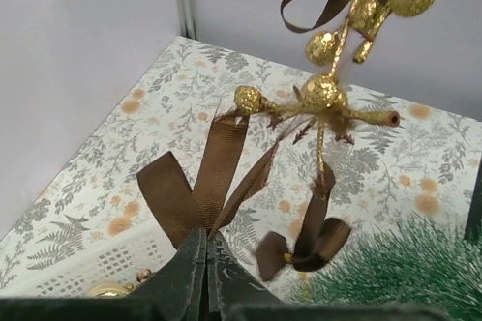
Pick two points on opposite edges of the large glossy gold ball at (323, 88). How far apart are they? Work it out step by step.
True span ≈ 1.2 cm
Edge pixels: (309, 103), (332, 80)
Apparent span = √((332 − 309)² + (103 − 80)²) = 33 px
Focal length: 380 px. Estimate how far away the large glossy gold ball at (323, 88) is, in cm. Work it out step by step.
Depth = focal length × true span / apparent span = 380 × 1.2 / 33 = 13.8 cm
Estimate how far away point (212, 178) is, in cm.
16.2
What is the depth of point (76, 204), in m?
0.699
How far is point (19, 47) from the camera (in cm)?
55.7
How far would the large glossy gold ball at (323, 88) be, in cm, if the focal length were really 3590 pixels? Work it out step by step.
Depth = focal length × true span / apparent span = 3590 × 1.2 / 33 = 130.5 cm
